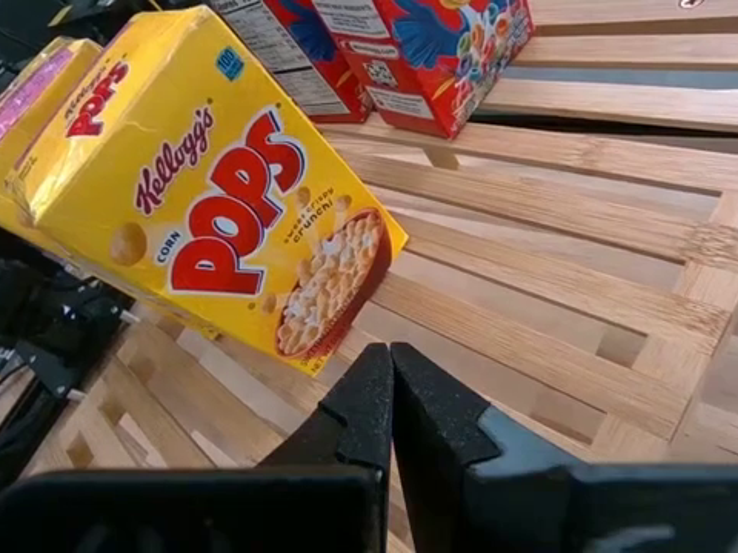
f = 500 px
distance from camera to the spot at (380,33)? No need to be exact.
17 cm

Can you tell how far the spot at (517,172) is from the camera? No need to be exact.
20 cm

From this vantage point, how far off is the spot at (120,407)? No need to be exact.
25 cm

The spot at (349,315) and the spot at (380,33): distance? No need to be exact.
10 cm

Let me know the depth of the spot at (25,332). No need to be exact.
52 cm

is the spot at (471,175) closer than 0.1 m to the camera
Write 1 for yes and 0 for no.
0

